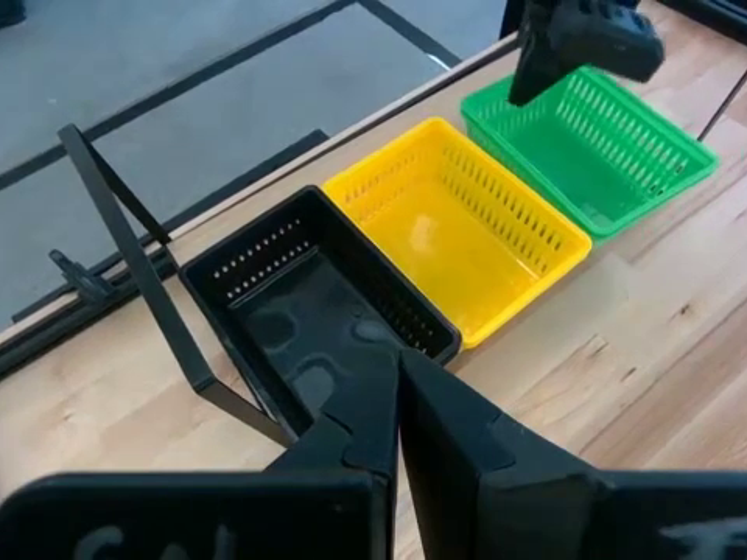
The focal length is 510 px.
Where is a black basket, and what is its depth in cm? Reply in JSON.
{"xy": [308, 302], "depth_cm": 40.6}
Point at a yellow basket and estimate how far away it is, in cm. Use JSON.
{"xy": [475, 238], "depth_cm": 43.4}
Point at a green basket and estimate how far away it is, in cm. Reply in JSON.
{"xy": [585, 142], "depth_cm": 46.5}
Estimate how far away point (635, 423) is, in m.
0.37
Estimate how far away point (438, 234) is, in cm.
43.8
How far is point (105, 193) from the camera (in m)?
0.29
